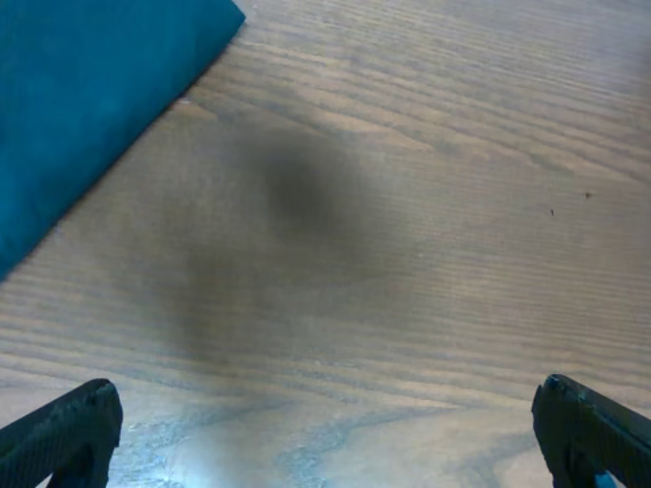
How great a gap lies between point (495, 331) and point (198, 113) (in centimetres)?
25.1

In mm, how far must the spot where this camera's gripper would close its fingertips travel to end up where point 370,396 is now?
184

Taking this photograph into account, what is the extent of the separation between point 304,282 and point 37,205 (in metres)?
0.16

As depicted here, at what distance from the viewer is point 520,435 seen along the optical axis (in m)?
0.28

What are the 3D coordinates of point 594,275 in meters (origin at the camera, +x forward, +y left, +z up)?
(0.322, -0.199, -0.023)

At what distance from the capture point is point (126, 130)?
26.8cm

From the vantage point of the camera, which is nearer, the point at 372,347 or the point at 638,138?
the point at 372,347

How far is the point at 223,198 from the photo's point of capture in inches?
11.32

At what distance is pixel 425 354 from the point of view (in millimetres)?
281

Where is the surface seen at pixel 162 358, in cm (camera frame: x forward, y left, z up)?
(25.2, 9.4, -6.6)

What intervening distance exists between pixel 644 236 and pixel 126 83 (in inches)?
15.35

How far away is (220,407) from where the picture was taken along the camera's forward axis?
0.820ft

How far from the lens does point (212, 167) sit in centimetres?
29.2

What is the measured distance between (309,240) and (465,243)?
0.365ft

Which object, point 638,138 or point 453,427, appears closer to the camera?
point 453,427

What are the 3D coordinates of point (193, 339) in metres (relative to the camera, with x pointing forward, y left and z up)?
(0.258, 0.077, -0.056)

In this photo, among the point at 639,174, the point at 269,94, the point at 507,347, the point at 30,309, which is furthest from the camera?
the point at 639,174

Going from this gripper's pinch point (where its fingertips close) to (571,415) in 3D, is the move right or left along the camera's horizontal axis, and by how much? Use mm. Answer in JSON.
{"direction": "right", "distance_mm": 46}

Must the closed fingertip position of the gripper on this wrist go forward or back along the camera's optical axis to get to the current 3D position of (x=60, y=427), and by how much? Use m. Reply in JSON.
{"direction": "back", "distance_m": 0.019}

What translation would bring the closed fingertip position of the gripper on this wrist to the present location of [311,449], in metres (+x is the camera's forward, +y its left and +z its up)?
(0.157, 0.008, -0.084)

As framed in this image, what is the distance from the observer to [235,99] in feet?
1.02

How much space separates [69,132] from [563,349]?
1.118ft

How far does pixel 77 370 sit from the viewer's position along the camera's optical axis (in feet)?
0.80

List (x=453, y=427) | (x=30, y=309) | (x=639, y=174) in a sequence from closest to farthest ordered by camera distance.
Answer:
(x=30, y=309)
(x=453, y=427)
(x=639, y=174)

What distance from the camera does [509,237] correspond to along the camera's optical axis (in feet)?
1.04

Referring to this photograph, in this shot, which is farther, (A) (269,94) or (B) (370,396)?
(A) (269,94)

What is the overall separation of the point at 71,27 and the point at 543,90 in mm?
351
